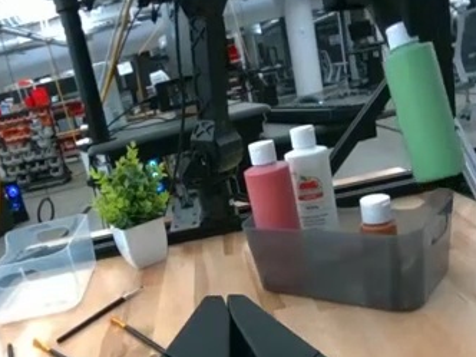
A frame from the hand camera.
How far is the dark red bottle at <376, 218> from my fingertips? [cm] Round it. Just the number. 38
